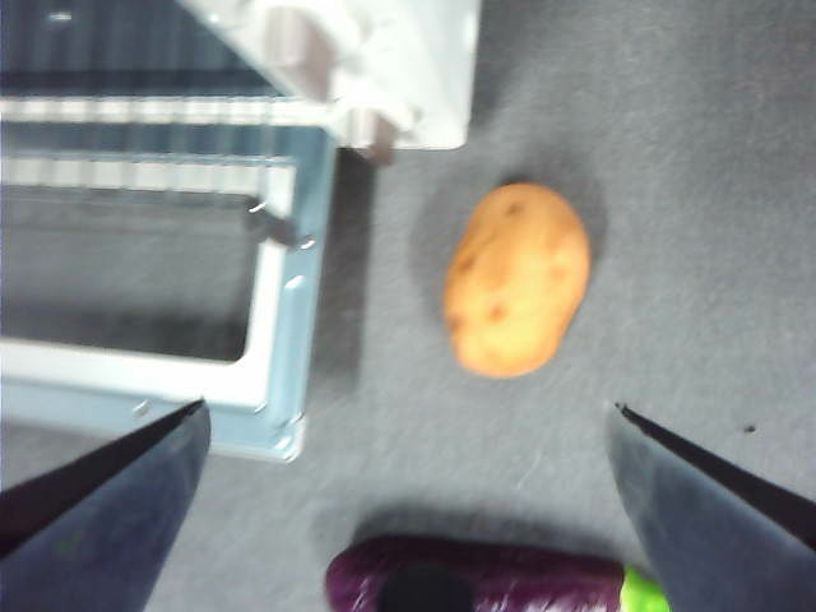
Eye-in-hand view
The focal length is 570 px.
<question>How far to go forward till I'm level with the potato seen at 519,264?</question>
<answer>Estimated 13.0 centimetres.</answer>
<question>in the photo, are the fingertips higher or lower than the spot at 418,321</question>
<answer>The fingertips are lower in the photo.</answer>
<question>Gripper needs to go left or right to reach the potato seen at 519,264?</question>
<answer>Right for the potato seen at 519,264.</answer>
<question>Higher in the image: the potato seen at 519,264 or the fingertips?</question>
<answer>The potato seen at 519,264 is higher in the image.</answer>
